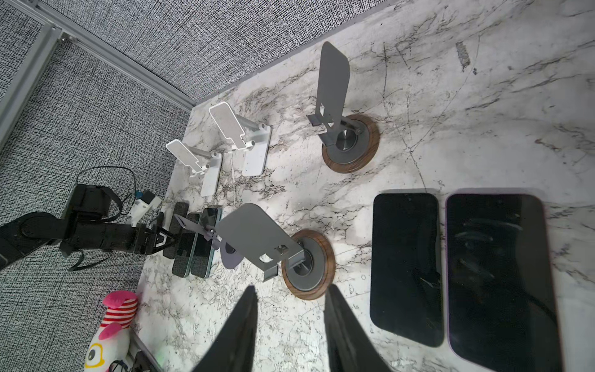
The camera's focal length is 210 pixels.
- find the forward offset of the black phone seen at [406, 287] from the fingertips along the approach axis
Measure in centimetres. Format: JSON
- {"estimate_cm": 9.8}
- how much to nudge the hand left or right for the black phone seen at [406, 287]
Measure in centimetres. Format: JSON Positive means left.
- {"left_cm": -13.0}
